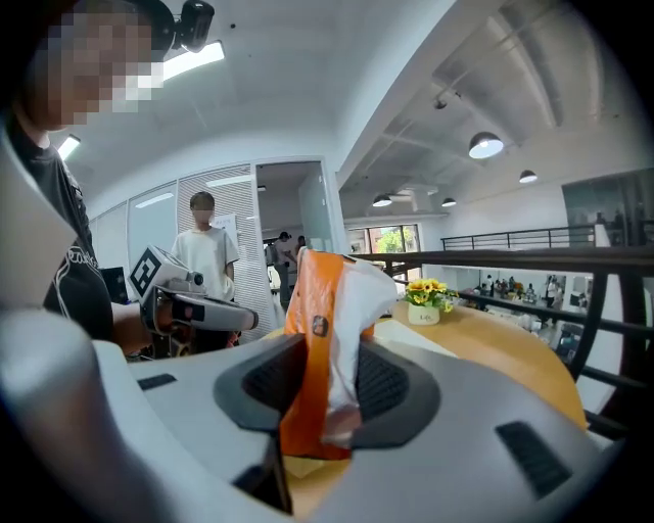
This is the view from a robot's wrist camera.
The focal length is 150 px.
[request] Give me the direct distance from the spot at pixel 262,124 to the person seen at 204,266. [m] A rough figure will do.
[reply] About 1.92 m.
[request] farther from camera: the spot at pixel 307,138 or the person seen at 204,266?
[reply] The spot at pixel 307,138, it's more distant.
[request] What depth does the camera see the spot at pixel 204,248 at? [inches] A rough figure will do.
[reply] Around 35 in.
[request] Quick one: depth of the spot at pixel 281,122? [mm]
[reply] 1581 mm.
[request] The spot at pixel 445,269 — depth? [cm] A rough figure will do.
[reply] I'd say 521 cm.
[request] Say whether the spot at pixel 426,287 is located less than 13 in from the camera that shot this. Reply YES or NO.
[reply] NO
